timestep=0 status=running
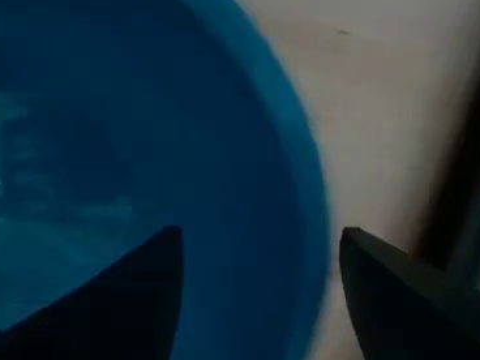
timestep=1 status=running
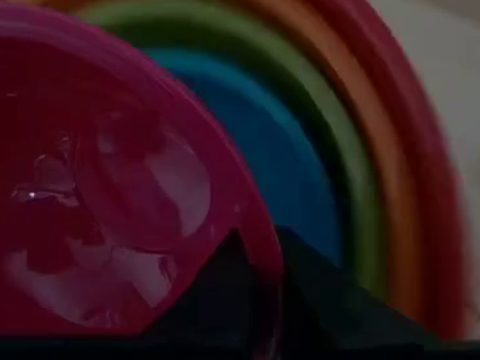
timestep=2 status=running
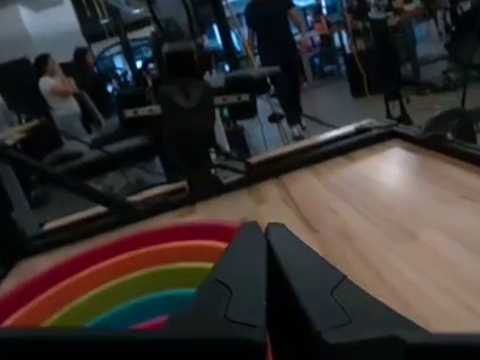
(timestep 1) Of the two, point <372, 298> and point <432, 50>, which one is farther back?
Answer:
point <432, 50>
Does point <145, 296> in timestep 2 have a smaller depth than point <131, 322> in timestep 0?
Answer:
no
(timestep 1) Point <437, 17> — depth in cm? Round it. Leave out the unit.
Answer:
21
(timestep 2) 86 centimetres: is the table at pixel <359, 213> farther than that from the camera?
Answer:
no
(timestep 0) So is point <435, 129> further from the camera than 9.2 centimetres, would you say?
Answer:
yes
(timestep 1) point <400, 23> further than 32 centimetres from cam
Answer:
no
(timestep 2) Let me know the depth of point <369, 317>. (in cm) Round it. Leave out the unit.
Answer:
6
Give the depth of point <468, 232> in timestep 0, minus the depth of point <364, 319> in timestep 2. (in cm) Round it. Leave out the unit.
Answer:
13
